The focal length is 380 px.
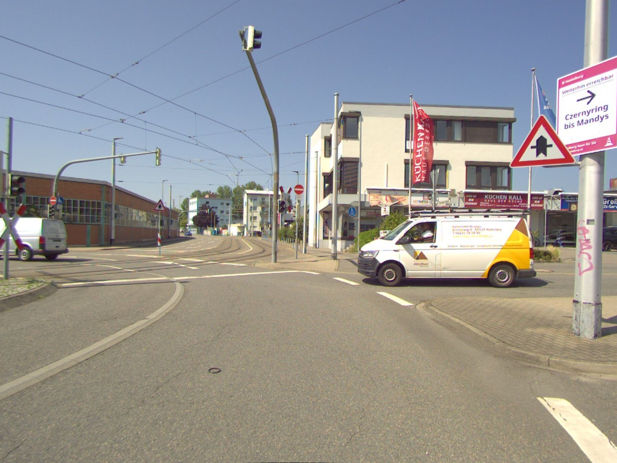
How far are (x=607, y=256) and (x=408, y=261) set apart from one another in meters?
14.6

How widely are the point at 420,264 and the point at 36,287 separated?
9277 millimetres

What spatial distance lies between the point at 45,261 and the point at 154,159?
10931mm

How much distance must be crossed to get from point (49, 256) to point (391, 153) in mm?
24067

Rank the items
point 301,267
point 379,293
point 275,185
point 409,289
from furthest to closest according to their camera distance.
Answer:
1. point 275,185
2. point 301,267
3. point 409,289
4. point 379,293

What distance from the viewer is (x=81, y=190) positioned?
32.8 m

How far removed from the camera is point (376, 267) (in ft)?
36.0

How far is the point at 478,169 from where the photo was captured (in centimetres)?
3456

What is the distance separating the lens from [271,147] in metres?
18.0

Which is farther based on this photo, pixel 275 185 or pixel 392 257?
pixel 275 185

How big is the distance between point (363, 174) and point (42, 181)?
86.1 ft

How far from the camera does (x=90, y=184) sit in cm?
3333

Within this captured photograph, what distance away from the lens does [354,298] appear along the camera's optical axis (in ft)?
27.2

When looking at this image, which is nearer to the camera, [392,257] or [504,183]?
[392,257]

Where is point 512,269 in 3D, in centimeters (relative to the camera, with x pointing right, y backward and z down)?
(560, -1063, 101)

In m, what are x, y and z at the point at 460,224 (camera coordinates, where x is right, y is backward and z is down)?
(4.22, -10.75, -0.18)

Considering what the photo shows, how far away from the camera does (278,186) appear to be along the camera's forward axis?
1850cm

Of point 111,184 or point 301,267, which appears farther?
point 111,184

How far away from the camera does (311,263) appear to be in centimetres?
1582

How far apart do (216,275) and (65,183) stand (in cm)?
2746

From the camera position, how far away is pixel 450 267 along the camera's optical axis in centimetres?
1072

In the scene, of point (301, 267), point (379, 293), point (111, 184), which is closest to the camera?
point (379, 293)

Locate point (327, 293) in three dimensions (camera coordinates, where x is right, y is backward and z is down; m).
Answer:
(0.44, -8.75, 1.38)
